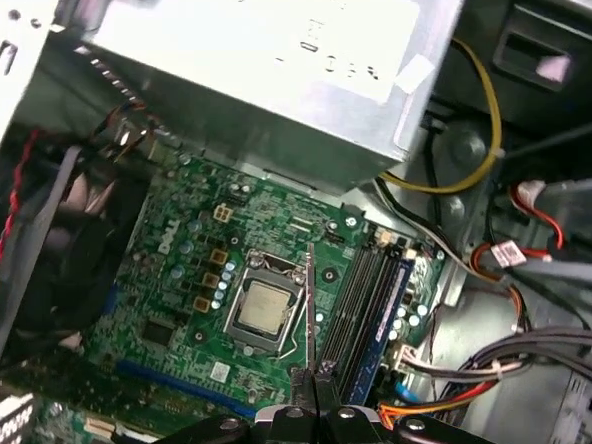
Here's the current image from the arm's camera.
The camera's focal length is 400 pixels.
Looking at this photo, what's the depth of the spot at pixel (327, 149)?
18.2 centimetres
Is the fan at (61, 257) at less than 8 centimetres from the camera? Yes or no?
no
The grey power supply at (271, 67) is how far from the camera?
15.7 centimetres
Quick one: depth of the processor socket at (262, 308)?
28.8 centimetres
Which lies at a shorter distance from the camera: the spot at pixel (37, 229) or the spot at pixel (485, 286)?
the spot at pixel (37, 229)
